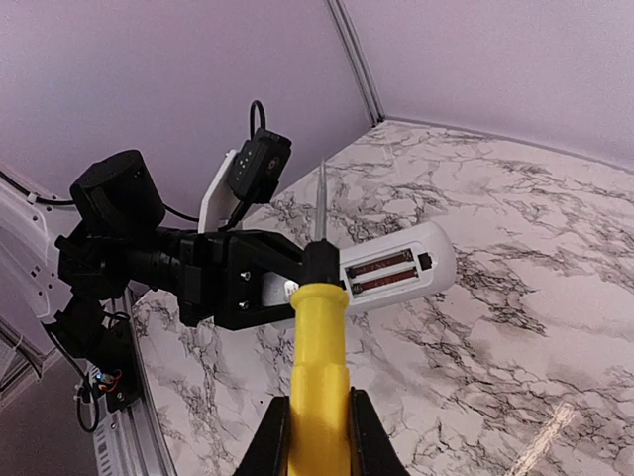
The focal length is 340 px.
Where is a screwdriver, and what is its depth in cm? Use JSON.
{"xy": [320, 379], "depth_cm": 8.7}
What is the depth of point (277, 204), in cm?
66.6
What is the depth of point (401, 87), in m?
0.72
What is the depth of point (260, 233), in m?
0.27
